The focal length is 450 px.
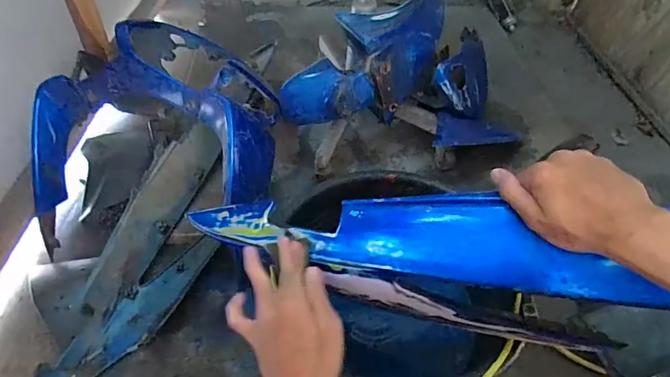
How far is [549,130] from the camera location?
1110 millimetres

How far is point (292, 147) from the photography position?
41.10 inches

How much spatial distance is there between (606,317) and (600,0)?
45.08 inches

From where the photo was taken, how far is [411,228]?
1.500 feet

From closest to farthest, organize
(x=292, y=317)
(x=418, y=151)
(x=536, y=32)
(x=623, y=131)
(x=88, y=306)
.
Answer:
(x=292, y=317) < (x=88, y=306) < (x=418, y=151) < (x=623, y=131) < (x=536, y=32)

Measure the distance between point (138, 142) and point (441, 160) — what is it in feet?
2.214

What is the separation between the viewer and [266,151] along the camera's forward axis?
81.5cm

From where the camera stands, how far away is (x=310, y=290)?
0.445 m

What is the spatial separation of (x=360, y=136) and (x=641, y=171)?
0.682m

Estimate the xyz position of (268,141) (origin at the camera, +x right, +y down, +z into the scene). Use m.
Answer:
(-0.122, -0.086, 0.821)

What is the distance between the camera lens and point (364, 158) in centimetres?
106.3

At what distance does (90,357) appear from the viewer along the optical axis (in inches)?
28.09

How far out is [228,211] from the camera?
1.923 ft

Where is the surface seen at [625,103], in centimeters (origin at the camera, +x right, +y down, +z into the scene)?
(80.4, -23.4, 123.6)

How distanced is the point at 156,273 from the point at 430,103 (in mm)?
671

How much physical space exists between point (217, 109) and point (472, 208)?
1.505ft

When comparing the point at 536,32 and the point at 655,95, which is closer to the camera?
the point at 655,95

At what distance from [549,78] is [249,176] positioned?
3.206ft

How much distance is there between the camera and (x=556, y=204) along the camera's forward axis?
37.5cm

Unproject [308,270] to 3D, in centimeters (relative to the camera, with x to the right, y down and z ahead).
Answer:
(-2.8, 8.5, 46.3)

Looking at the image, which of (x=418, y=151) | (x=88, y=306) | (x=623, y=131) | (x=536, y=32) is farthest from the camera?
(x=536, y=32)

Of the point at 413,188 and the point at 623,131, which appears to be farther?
the point at 623,131

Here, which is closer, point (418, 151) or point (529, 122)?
point (418, 151)
